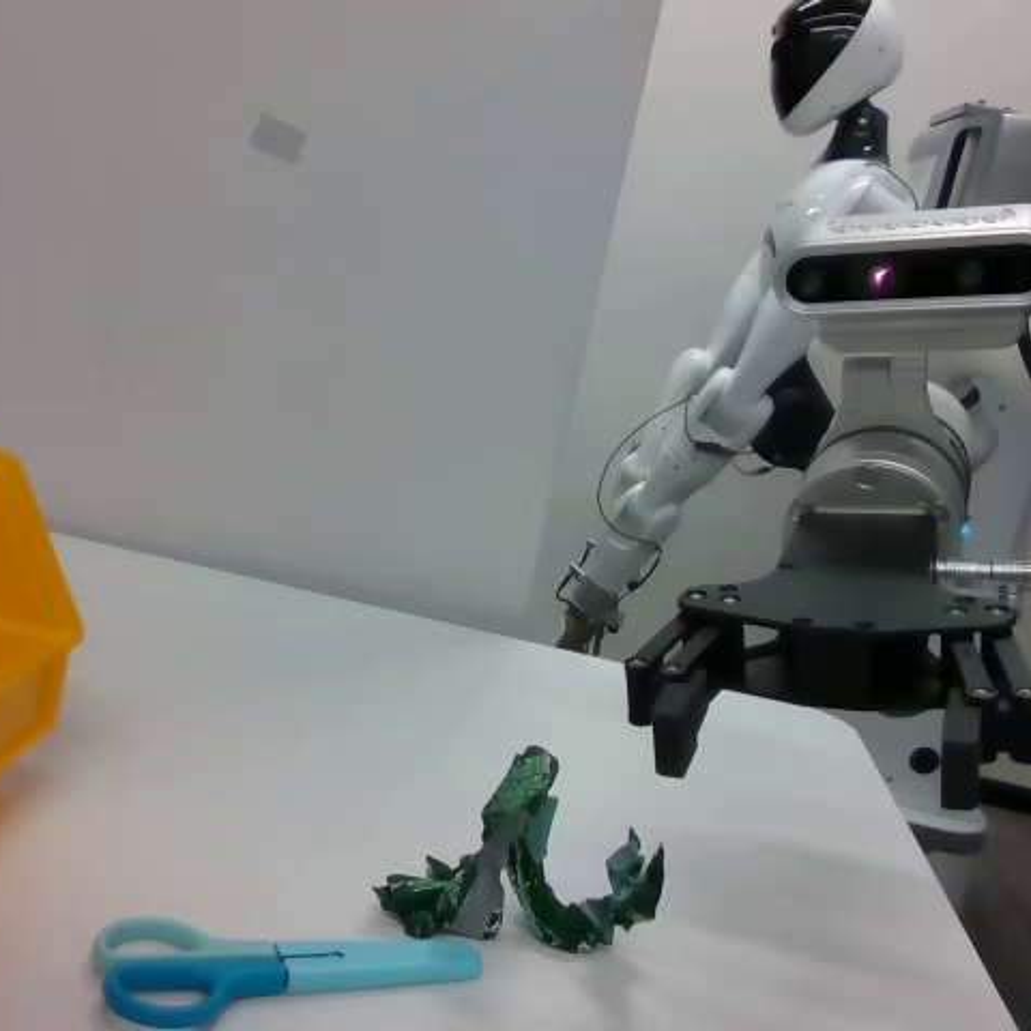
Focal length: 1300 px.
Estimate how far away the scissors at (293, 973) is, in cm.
41.6
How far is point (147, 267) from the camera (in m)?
0.81
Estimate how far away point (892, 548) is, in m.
0.46
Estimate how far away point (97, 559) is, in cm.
80.4
